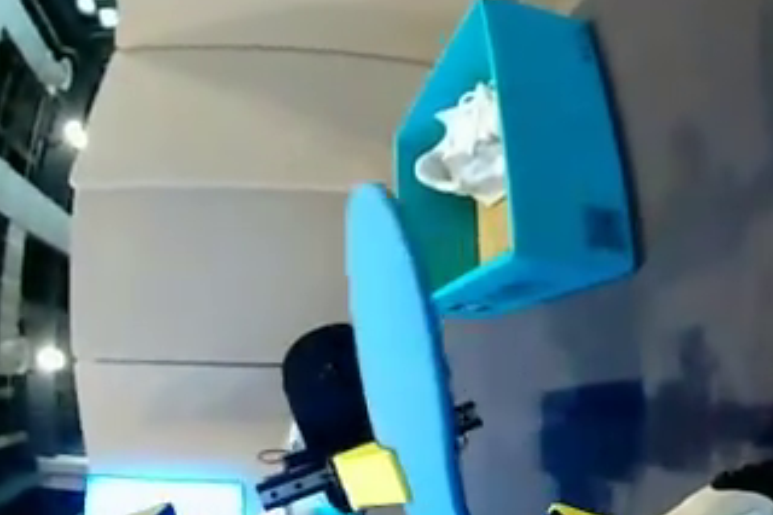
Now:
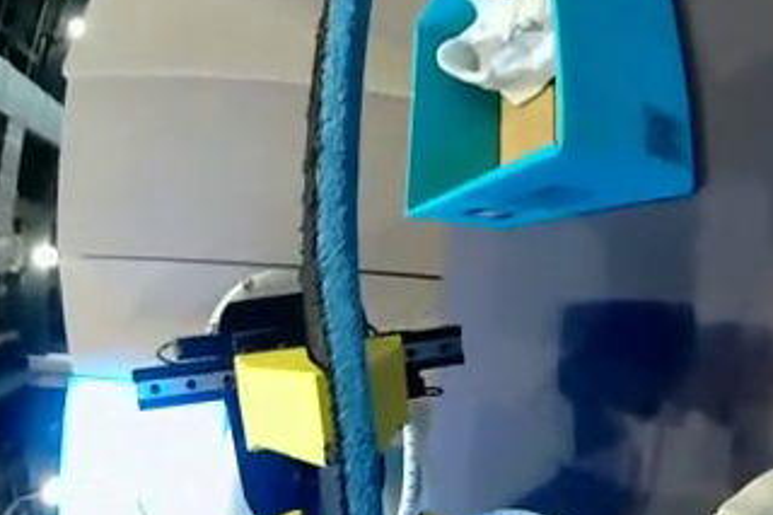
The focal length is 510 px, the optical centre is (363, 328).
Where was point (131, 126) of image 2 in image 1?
[137, 235]
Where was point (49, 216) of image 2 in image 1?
[54, 319]
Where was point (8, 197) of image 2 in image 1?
[12, 299]
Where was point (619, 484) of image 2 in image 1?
out of view
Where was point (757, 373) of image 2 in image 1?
[698, 420]
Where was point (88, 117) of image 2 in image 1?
[98, 227]
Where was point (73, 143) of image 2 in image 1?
[84, 252]
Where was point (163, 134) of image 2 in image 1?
[167, 242]
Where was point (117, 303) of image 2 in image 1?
[132, 405]
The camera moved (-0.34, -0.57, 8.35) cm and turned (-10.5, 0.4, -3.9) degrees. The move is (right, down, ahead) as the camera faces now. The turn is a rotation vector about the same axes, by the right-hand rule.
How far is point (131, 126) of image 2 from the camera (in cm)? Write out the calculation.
Match in image 1: (137, 235)
Lens distortion: too large to triangulate
Depth by eye ≈ 157.1 cm
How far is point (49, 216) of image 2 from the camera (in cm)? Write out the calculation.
Match in image 1: (54, 319)
Lens distortion: too large to triangulate
Depth by eye ≈ 504.4 cm
